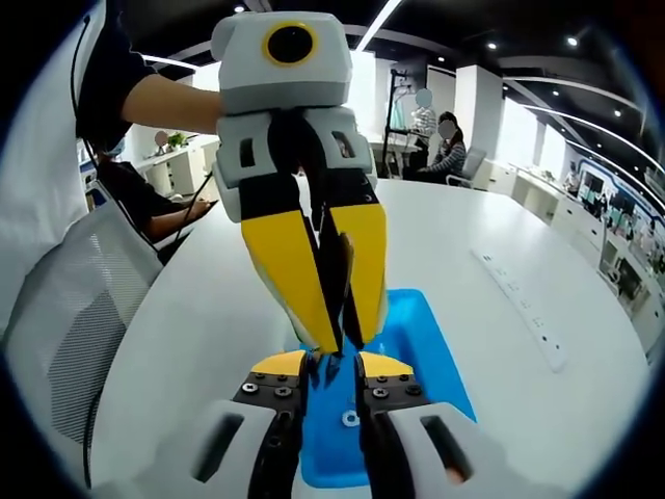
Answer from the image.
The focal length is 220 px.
From the viewpoint of this photo, the spot at (347, 139) is 103 mm away.
As for the container at (421, 323) and the thin dark tweezers at (338, 274), the farther away is the container.
Ranking the small washer at (352, 419) and the spot at (413, 76) by depth, the farther comes out as the spot at (413, 76).
For the spot at (519, 253) versus the spot at (206, 172), closer to the camera is the spot at (519, 253).
The spot at (434, 308) is at a depth of 258 mm.
The estimated depth of the spot at (405, 309) from the camera is 220 mm.
The distance from the camera to the spot at (229, 85) is 83 mm.
